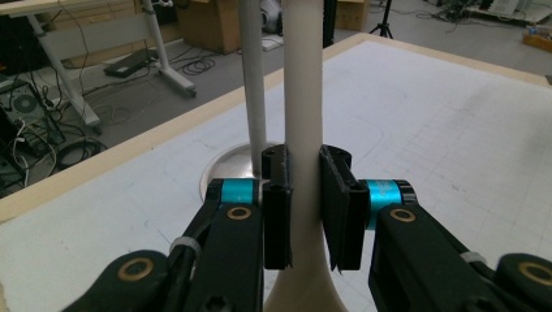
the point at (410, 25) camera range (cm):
292.5
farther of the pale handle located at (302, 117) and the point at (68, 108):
point at (68, 108)
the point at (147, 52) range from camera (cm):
221.9
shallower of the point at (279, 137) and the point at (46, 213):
point at (46, 213)
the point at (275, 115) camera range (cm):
47.1
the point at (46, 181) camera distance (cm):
38.4
